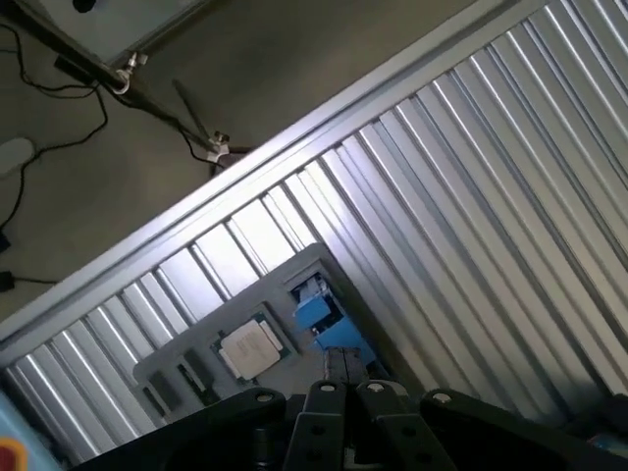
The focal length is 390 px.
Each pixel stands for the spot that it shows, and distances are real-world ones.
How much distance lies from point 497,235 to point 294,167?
0.626 ft

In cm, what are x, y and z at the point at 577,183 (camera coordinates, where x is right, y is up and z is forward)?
(23.8, 5.1, 34.5)

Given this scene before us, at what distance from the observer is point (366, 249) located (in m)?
0.345

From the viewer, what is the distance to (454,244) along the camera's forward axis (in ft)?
1.134

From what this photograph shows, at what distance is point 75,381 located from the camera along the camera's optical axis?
0.349m

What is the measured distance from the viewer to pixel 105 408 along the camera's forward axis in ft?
1.147

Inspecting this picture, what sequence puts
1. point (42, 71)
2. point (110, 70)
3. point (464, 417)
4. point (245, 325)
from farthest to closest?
point (42, 71)
point (110, 70)
point (245, 325)
point (464, 417)

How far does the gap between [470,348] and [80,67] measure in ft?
1.469

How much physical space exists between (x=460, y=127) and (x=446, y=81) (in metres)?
0.042

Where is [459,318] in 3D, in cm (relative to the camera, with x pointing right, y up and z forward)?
(13.2, -7.1, 34.7)

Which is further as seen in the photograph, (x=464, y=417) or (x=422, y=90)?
(x=422, y=90)

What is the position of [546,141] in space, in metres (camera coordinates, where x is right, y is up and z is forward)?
(0.210, 0.088, 0.345)

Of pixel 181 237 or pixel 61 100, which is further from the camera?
pixel 61 100

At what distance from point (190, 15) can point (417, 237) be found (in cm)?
103.9

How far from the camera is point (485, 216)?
0.344m

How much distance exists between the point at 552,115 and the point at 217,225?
1.041 ft

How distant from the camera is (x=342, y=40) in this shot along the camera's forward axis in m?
1.158

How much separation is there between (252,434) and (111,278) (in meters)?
0.300

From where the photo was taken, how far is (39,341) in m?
0.347

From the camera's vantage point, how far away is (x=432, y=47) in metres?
0.339

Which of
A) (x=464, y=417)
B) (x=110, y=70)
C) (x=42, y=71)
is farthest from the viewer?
(x=42, y=71)

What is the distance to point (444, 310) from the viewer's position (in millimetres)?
347
